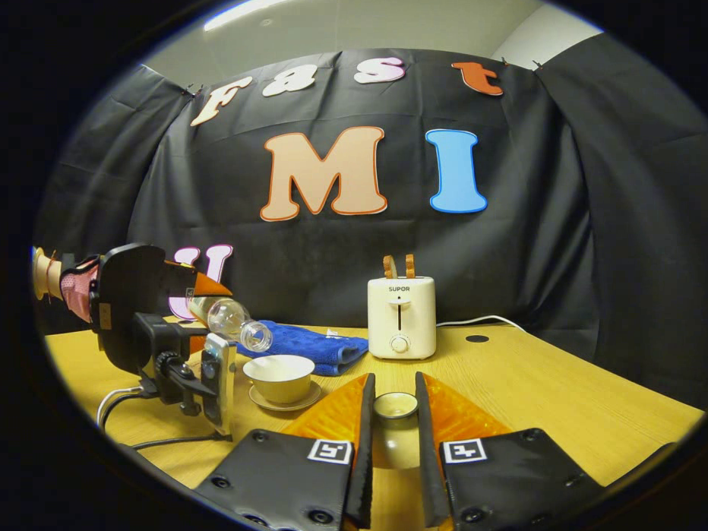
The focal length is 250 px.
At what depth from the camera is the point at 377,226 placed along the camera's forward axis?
672 millimetres

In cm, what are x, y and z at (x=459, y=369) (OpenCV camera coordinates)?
(16.7, 19.7, 34.0)

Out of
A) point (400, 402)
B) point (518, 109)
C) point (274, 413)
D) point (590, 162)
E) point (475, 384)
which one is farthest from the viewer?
point (518, 109)

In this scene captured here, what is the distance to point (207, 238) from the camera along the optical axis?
2.583 feet

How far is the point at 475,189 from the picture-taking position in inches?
23.49

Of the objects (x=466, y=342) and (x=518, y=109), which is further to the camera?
(x=518, y=109)

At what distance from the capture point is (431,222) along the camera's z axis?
639 mm

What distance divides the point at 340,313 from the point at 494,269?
18.37 inches

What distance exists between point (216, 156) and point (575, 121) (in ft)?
4.301

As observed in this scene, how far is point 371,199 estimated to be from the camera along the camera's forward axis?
2.197 ft

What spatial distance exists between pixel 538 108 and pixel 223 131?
122.7 centimetres

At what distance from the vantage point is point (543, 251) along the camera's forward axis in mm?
512

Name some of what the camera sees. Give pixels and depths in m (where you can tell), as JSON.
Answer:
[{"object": "small round teacup lid", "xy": [396, 428], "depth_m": 0.093}, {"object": "blue towel", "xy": [306, 343]}, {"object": "white teacup", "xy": [280, 374], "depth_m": 0.263}, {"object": "yellow wooden table", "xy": [557, 393], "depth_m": 0.180}, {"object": "cream toaster", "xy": [401, 317], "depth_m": 0.410}, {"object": "cable", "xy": [115, 402]}]

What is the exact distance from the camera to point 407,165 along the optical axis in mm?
647

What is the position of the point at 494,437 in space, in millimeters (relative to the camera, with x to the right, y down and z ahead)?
(44, 67, 52)

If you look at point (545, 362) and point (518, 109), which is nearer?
point (545, 362)

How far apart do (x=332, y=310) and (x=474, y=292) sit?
419mm

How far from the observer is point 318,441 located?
0.207 ft
